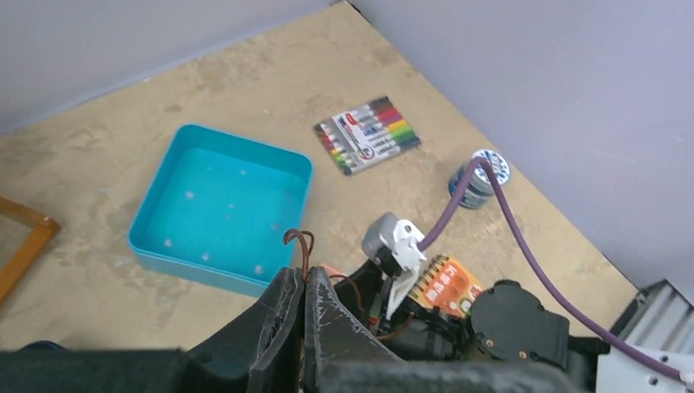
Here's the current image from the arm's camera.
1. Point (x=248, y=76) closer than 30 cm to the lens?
No.
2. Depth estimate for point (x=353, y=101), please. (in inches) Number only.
27.6
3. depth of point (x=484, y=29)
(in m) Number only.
0.674
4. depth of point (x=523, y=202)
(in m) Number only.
0.682
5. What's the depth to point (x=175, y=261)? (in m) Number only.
0.459
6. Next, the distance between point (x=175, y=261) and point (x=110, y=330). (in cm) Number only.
10.9
